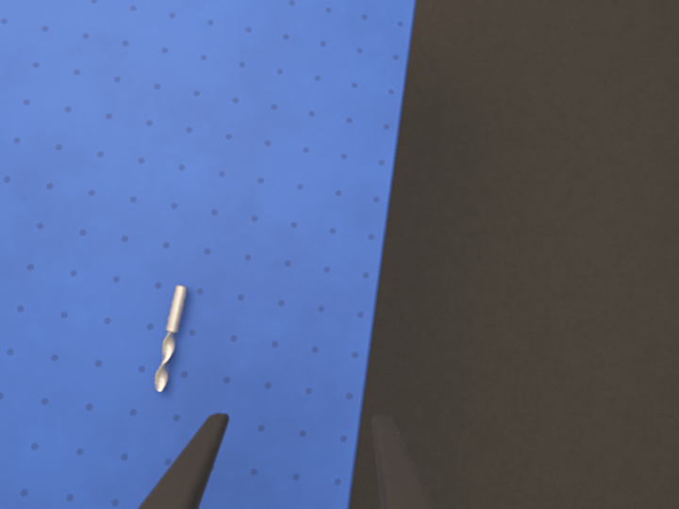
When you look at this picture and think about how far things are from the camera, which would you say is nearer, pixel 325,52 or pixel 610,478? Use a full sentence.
Of pixel 325,52 and pixel 610,478, the one in front from the camera's view is pixel 325,52.
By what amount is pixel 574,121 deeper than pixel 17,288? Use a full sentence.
The additional distance from the camera to pixel 574,121, beyond pixel 17,288, is 30.3 in.
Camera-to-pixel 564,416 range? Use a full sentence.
Pixel 564,416 lies at roughly 38.9 in from the camera.
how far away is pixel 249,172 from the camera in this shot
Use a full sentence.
Looking through the camera, pixel 249,172 is about 13.1 in away.
